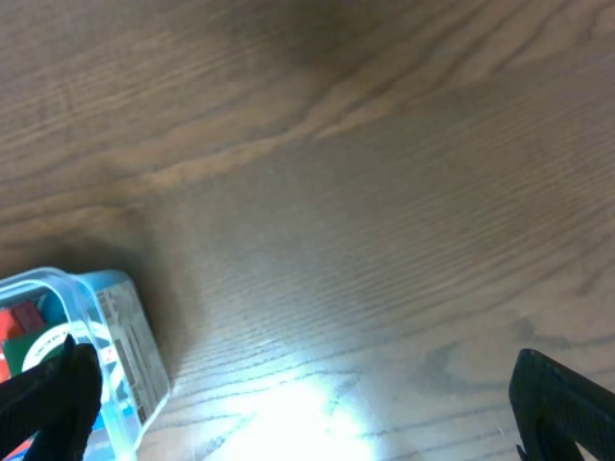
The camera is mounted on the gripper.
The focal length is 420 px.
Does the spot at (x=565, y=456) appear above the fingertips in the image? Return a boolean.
False

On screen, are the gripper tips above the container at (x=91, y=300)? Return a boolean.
False

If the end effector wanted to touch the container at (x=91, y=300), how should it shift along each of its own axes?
5.2 in left, 2.9 in down, 5.5 in forward

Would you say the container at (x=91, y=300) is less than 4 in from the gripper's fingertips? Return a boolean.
False

